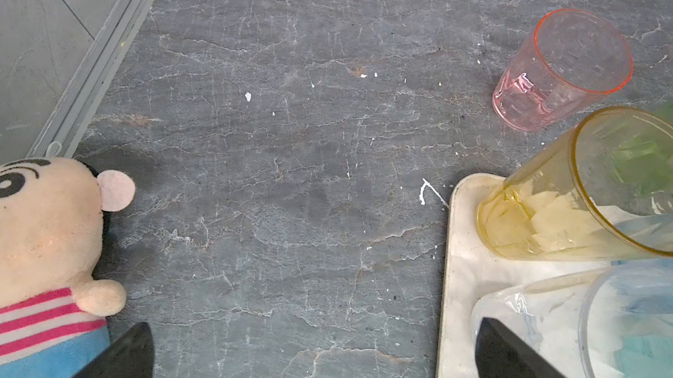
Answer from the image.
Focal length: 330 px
how far forward along the gripper's axis is the plush toy located at <10, 243> relative to the finger tips
[cm] Digits only.
10.4
What's the sideways correction so the jaws line up with the plush toy located at <10, 243> in cm? Digits only. Use signs: + is left.
19.7
